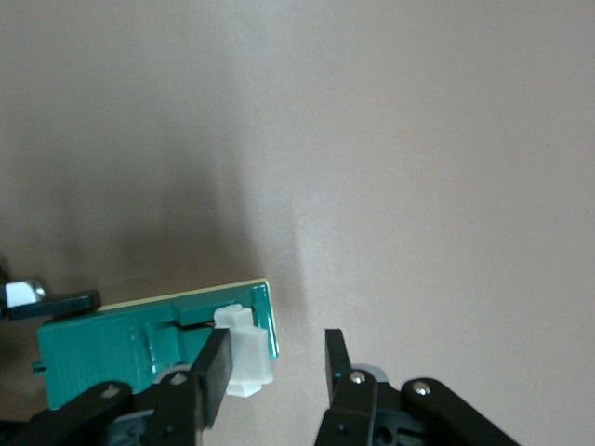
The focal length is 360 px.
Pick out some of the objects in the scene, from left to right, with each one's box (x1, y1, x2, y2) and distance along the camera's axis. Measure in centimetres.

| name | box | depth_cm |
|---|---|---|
| green plastic box | [33, 280, 279, 410] | 18.5 |
| white plastic connector | [214, 304, 272, 398] | 14.5 |

